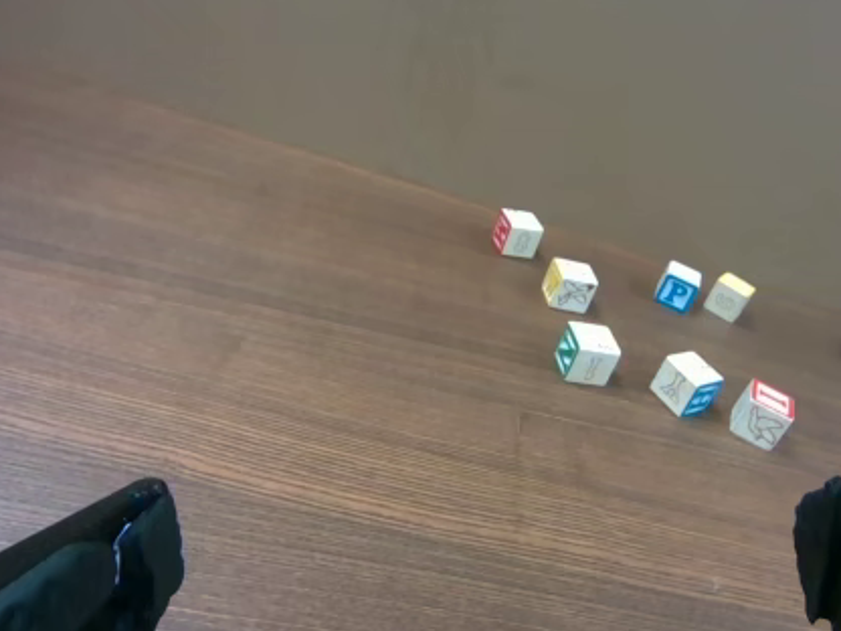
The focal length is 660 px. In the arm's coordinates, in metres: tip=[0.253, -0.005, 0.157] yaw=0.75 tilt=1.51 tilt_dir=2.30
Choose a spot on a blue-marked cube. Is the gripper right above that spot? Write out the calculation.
Blue-marked cube: pixel (686, 383)
Going straight down, the gripper lands: below the image
Offset right in the image ≈ 0.178 m
Offset up in the image ≈ 0.274 m
Image right, in the arm's axes = (cos(yaw), sin(yaw)) = (cos(0.75), sin(0.75)) = (0.732, 0.682)
Image up, in the arm's axes = (-sin(yaw), cos(yaw)) = (-0.682, 0.732)
Move = offset right × image right + offset up × image up = 0.178 × (0.732, 0.682) + 0.274 × (-0.682, 0.732) = (-0.057, 0.322) m
New position = tip + move = (0.253, -0.005) + (-0.057, 0.322) = (0.196, 0.317) m
Length of the move = √((-0.057)² + 0.322²) = 0.327 m
Lined up (within 0.02 m)? 0.327 ≥ 0.02, so no
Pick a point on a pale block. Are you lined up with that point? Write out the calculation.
Pale block: pixel (569, 286)
Going straight down, the gripper lands: below the image
Offset right in the image ≈ 0.104 m
Offset up in the image ≈ 0.364 m
Image right, in the arm's axes = (cos(yaw), sin(yaw)) = (cos(0.75), sin(0.75)) = (0.732, 0.682)
Image up, in the arm's axes = (-sin(yaw), cos(yaw)) = (-0.682, 0.732)
Move = offset right × image right + offset up × image up = 0.104 × (0.732, 0.682) + 0.364 × (-0.682, 0.732) = (-0.172, 0.337) m
New position = tip + move = (0.253, -0.005) + (-0.172, 0.337) = (0.081, 0.332) m
Length of the move = √((-0.172)² + 0.337²) = 0.378 m
Lined up (within 0.02 m)? 0.378 ≥ 0.02, so no
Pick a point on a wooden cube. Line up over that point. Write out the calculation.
Wooden cube: pixel (587, 352)
Going straight down, the gripper lands: below the image
Offset right in the image ≈ 0.108 m
Offset up in the image ≈ 0.276 m
Image right, in the arm's axes = (cos(yaw), sin(yaw)) = (cos(0.75), sin(0.75)) = (0.732, 0.682)
Image up, in the arm's axes = (-sin(yaw), cos(yaw)) = (-0.682, 0.732)
Move = offset right × image right + offset up × image up = 0.108 × (0.732, 0.682) + 0.276 × (-0.682, 0.732) = (-0.109, 0.276) m
New position = tip + move = (0.253, -0.005) + (-0.109, 0.276) = (0.144, 0.271) m
Length of the move = √((-0.109)² + 0.276²) = 0.297 m
Already lined up (within 0.02 m)? 0.297 ≥ 0.02, so no
